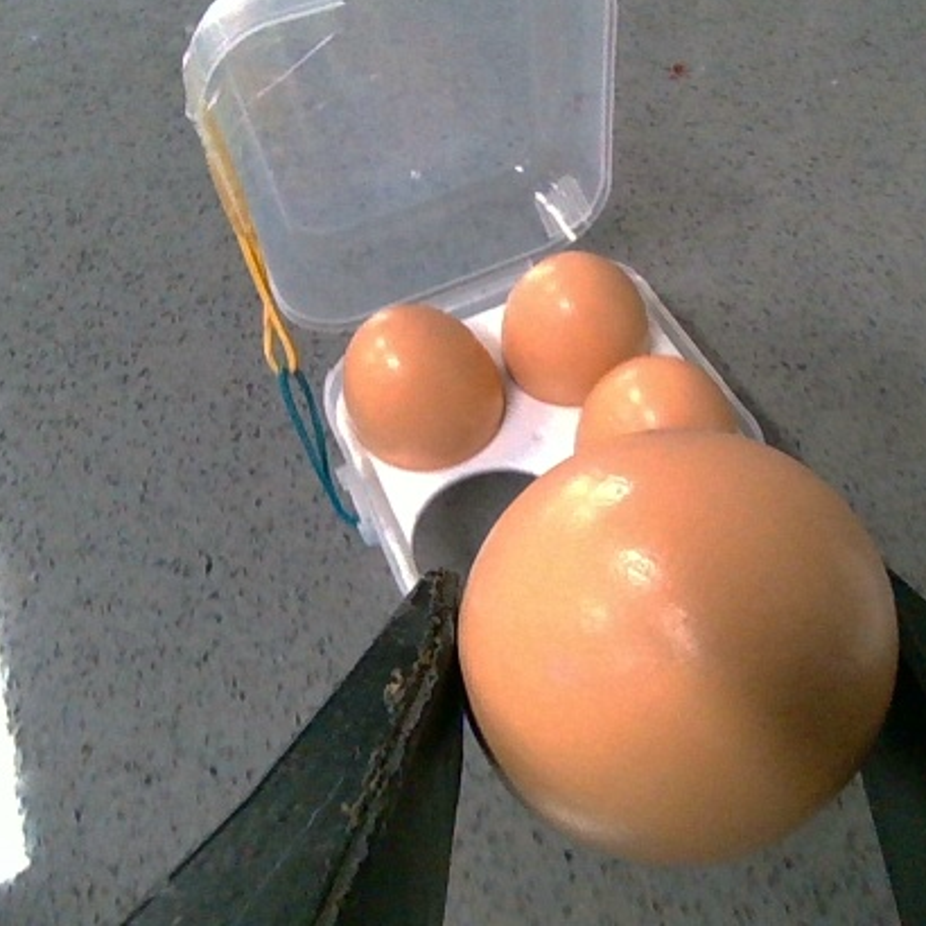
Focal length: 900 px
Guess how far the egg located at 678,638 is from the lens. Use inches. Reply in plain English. The camera sees the egg located at 678,638 at a depth of 2.9 in.
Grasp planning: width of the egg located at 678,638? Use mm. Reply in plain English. The width of the egg located at 678,638 is 39 mm.
